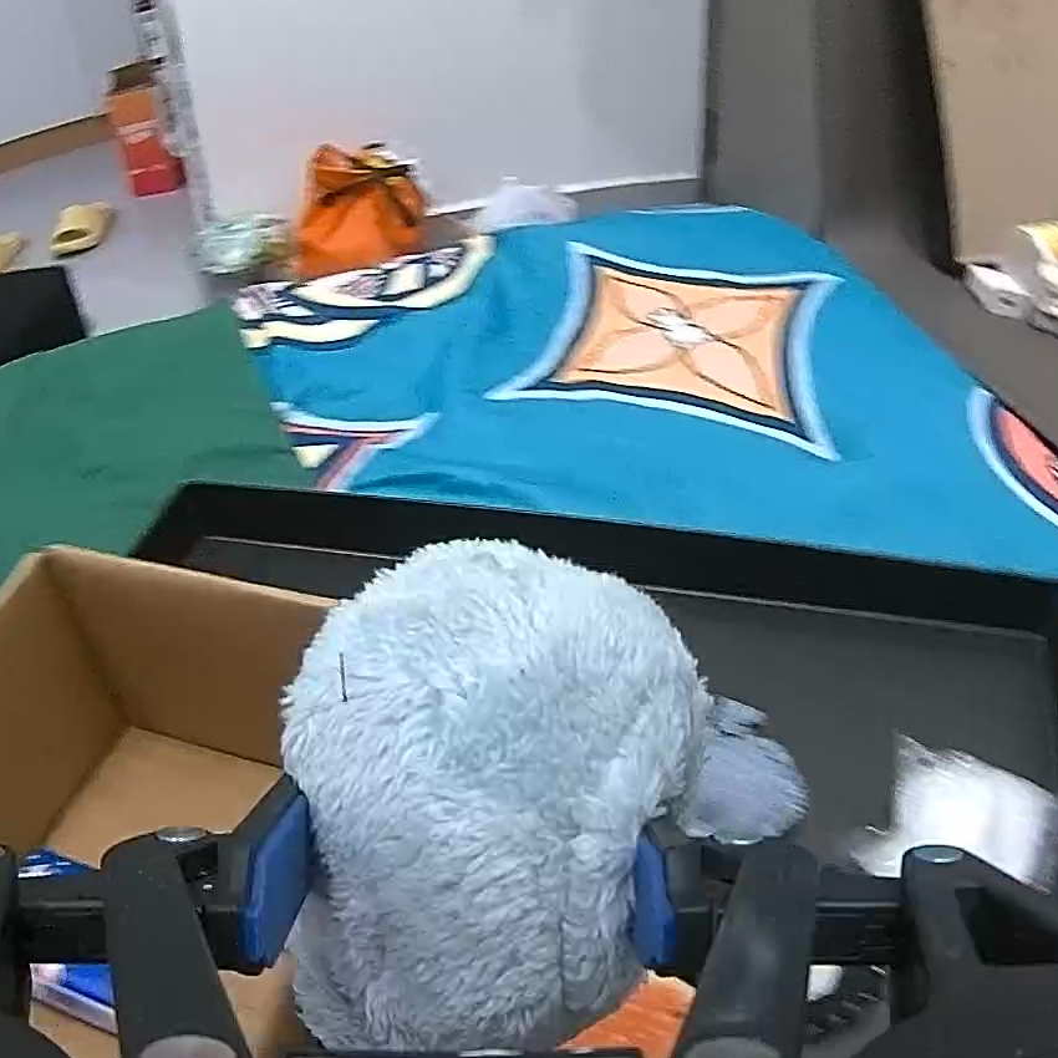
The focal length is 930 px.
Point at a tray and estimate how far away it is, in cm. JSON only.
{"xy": [855, 651], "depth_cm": 35.4}
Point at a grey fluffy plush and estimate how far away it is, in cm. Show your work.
Pixel: (488, 718)
Opposite edges: (308, 795), (676, 795)
Span in the image = 676 - 308 = 368 px
Physical span ≈ 4.9 cm
Distance from the camera = focal length * physical span / span in the image = 930 * 4.9 / 368 = 12.4 cm
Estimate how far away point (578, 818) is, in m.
0.114
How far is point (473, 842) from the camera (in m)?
0.111
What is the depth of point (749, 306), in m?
0.548
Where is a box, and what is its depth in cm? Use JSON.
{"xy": [136, 112], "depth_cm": 183.0}
